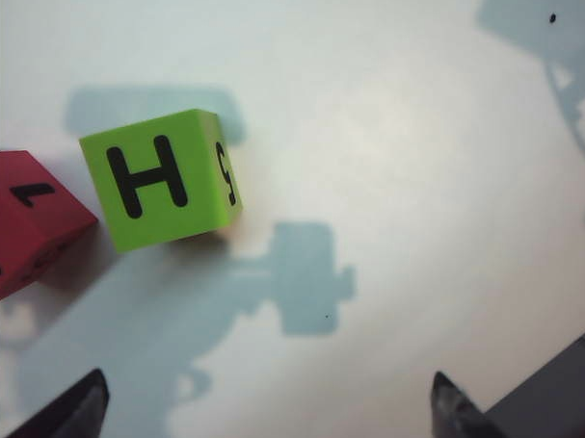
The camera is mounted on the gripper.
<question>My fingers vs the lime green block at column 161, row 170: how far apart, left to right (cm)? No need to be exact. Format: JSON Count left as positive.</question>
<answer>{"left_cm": 5}</answer>
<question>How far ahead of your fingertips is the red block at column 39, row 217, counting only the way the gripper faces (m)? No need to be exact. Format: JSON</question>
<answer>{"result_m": 0.10}</answer>
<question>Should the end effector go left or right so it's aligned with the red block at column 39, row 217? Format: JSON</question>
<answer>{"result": "left"}</answer>
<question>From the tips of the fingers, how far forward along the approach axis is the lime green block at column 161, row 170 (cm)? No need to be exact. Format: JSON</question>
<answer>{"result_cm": 10}</answer>
